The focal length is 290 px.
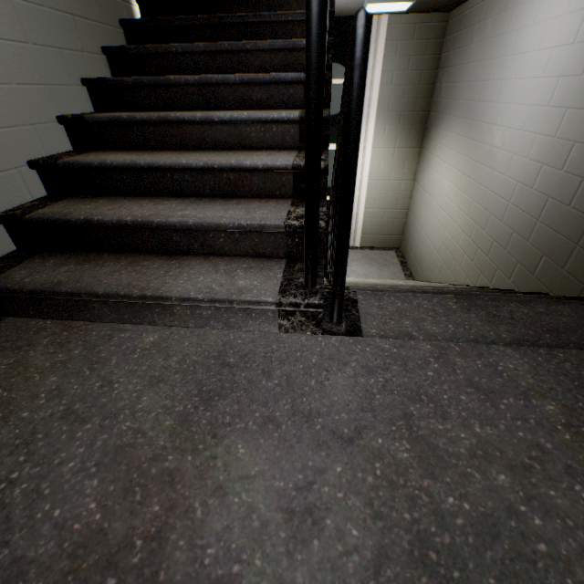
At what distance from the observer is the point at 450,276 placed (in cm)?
343

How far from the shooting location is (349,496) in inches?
27.1

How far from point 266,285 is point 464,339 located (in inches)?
30.9

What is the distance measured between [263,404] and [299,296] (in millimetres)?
389

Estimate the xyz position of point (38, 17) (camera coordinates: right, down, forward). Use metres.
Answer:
(-1.29, -1.40, 1.49)

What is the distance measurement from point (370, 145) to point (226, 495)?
5140mm

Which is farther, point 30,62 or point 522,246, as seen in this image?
point 522,246

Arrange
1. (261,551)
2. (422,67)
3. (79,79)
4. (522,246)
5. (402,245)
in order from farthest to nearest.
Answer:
(402,245), (422,67), (522,246), (79,79), (261,551)

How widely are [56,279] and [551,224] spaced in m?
2.82

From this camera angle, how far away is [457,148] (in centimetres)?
339

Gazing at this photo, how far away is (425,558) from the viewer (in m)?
0.60

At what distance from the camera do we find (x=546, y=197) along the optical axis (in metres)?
2.00

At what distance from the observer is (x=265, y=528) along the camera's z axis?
0.64 meters

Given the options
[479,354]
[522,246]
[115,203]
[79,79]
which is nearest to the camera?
[479,354]

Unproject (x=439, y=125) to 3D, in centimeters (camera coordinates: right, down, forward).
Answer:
(200, -226, 397)

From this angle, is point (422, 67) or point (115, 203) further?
point (422, 67)

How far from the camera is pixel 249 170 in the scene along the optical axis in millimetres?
1379

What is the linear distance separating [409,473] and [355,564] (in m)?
0.24

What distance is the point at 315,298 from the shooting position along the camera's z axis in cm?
105

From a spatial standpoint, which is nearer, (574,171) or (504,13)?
(574,171)

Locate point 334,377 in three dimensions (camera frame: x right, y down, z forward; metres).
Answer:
(0.14, 0.29, 0.98)

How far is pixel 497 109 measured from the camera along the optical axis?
2619mm

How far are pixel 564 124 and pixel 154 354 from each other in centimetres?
273
